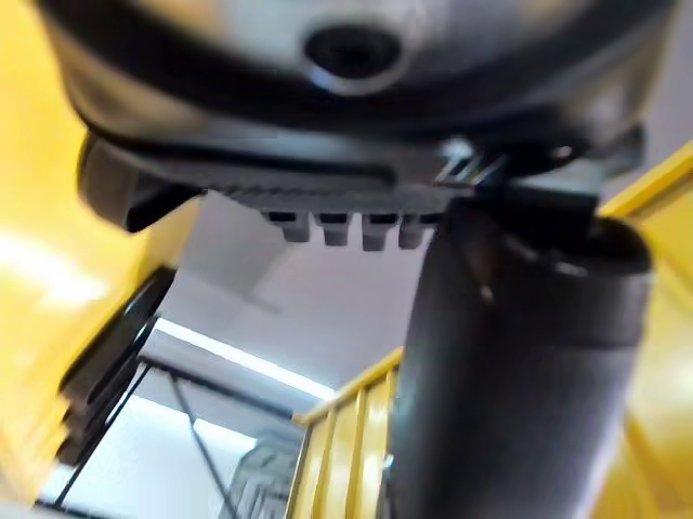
- The surface at column 497, row 309 is how far from the camera? (Unit: m)
- Its depth is about 0.048 meters.
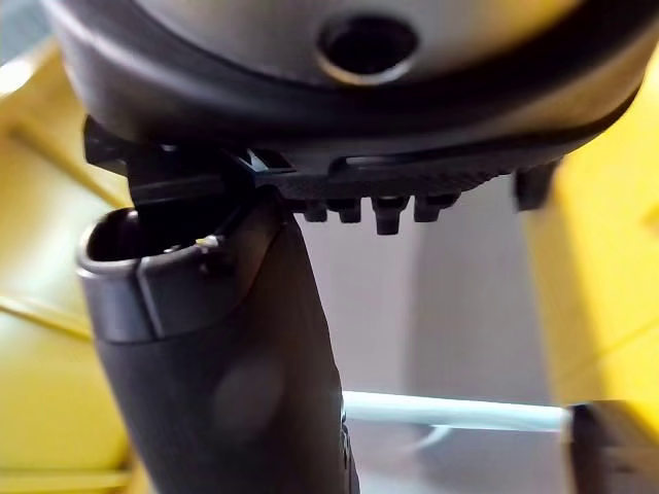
- The surface at column 594, row 236 is how far from the camera? (Unit: m)
- Its depth is about 0.138 meters.
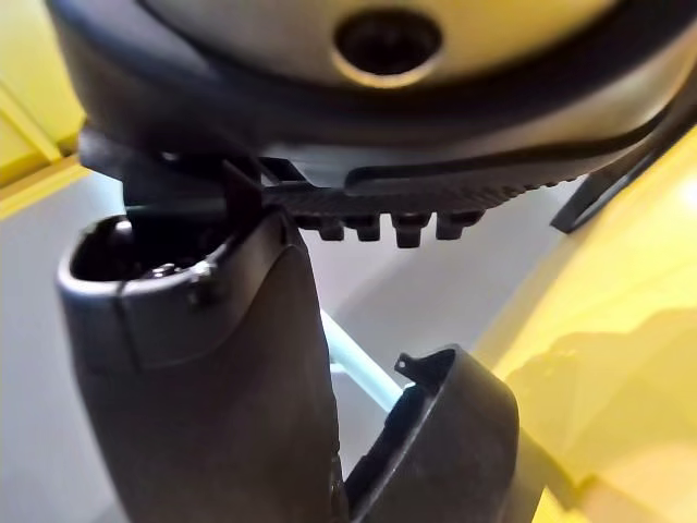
- The surface at column 298, row 217 is how far from the camera? (Unit: m)
- Its depth is about 0.088 meters.
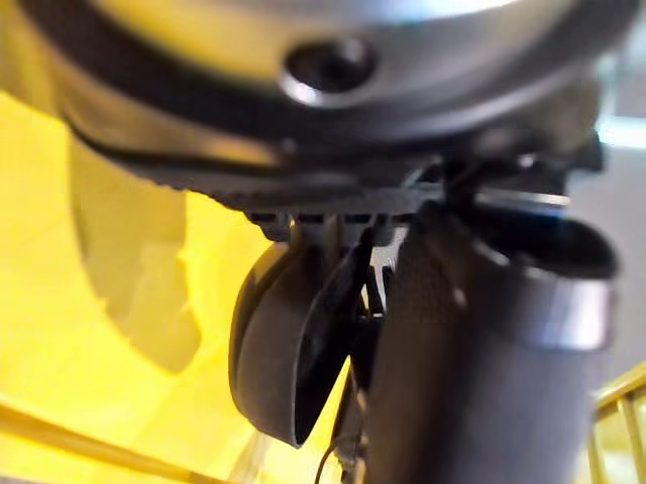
- The surface at column 66, row 317 is how far from the camera? (Unit: m)
- Its depth is about 0.087 meters.
